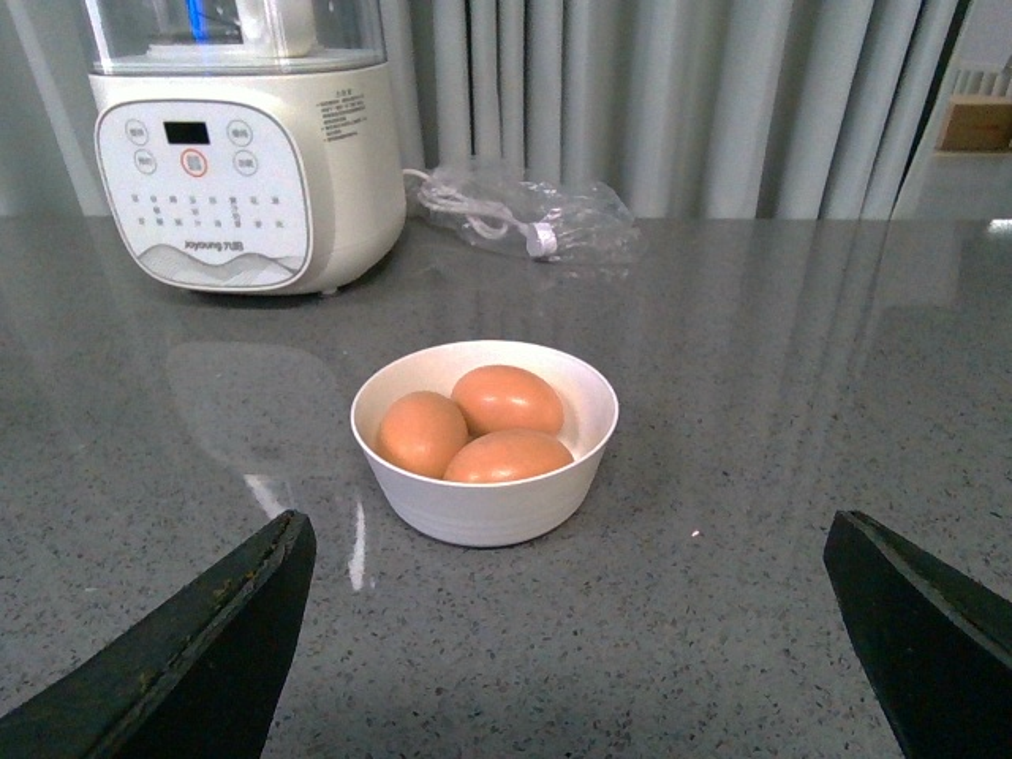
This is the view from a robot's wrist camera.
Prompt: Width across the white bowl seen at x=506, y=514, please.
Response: 10.6 centimeters

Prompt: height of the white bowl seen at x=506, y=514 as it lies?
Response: 4.6 centimeters

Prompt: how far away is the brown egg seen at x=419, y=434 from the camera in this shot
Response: 26.8 centimeters

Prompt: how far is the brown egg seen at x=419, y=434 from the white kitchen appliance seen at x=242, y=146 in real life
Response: 25.8 centimeters

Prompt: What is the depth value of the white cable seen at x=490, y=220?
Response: 60.3 centimeters

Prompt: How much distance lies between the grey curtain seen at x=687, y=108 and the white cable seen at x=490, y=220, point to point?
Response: 25.0 centimeters

